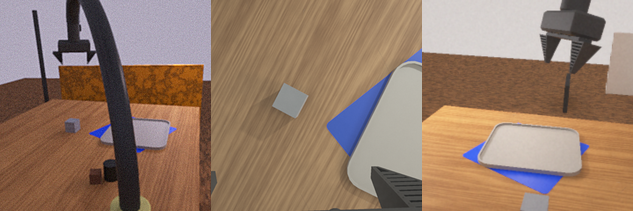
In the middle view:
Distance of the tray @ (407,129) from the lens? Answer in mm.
Close to 398 mm.

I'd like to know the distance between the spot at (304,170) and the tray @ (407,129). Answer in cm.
They're about 21.9 cm apart.

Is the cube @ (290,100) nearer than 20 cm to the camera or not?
No

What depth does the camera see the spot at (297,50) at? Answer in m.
Close to 0.399 m.

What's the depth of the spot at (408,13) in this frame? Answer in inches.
15.6 in, roughly.

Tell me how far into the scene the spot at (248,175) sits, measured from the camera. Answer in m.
It's 0.407 m away.

